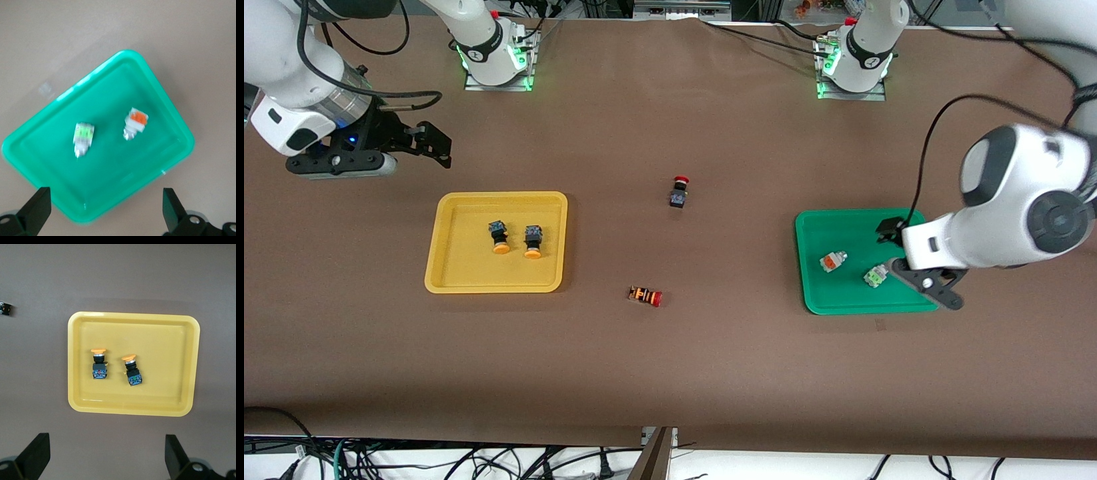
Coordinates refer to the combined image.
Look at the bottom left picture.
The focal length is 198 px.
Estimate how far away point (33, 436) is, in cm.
58.4
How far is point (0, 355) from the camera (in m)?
0.546
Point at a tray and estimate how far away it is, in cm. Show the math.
Location: (172, 346)
Edges: (67, 360), (196, 367)
Size in pixels = sqrt((196 - 67)**2 + (367 - 360)**2) = 129 px
Actual size ~ 33.3 cm
Depth = focal length * actual size / size in pixels = 198 * 33.3 / 129 = 51.1 cm
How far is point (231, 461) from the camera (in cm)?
57.2
